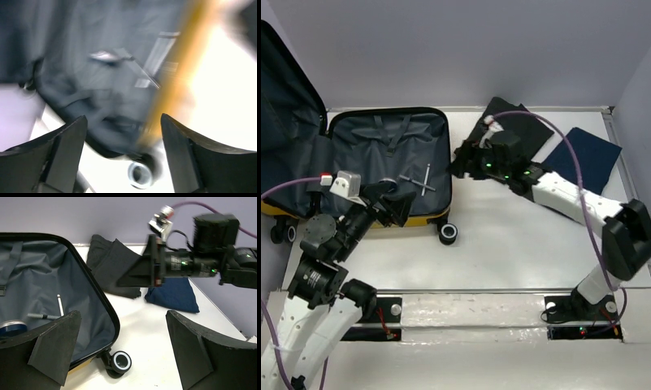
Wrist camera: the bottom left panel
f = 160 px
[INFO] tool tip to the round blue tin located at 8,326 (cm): 37
